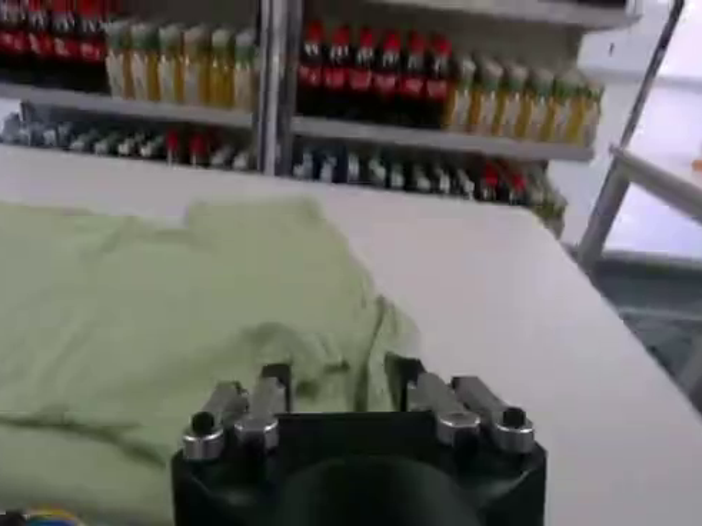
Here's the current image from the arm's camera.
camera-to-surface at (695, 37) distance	1.846 meters
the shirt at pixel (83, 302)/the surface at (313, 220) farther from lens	the surface at (313, 220)
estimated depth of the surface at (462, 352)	0.401 meters
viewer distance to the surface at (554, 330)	0.447 meters
